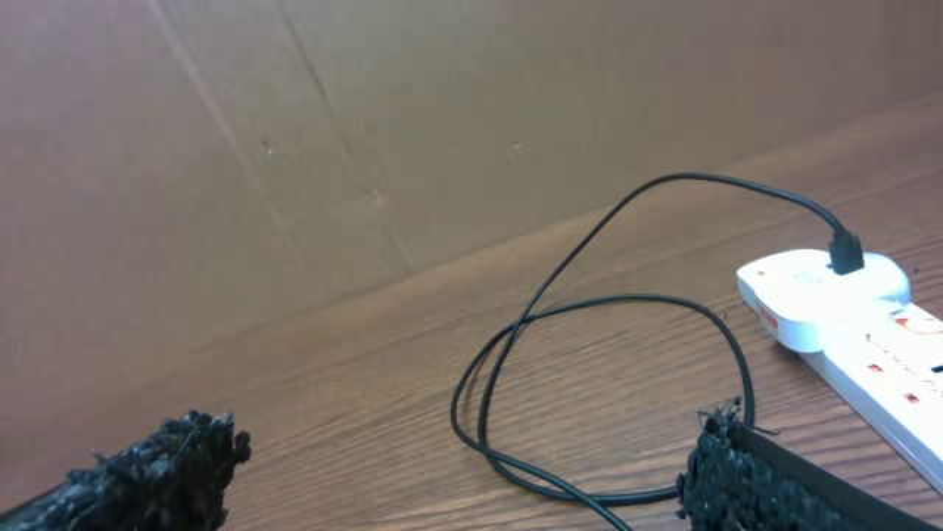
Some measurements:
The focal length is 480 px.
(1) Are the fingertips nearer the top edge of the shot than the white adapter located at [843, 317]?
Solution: no
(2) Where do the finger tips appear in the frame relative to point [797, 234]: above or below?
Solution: below
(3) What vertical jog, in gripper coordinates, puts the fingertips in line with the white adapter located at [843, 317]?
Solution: 6.2 cm down
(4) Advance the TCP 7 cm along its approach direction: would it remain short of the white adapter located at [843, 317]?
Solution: yes
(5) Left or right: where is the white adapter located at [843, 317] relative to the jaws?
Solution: right
